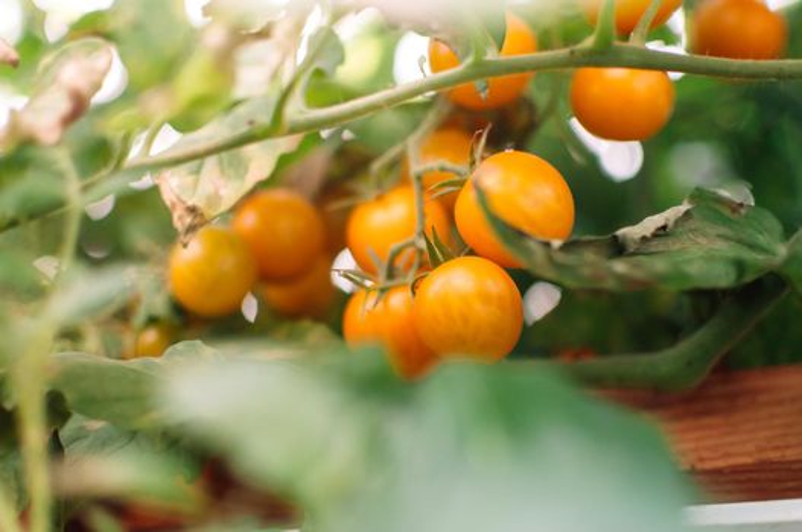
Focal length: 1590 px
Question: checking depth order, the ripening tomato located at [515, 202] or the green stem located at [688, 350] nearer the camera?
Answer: ripening tomato

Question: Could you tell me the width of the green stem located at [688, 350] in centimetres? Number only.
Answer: 1.3

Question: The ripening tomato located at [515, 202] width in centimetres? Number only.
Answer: 2.8

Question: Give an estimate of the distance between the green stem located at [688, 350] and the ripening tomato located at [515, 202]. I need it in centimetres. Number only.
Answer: 9.9

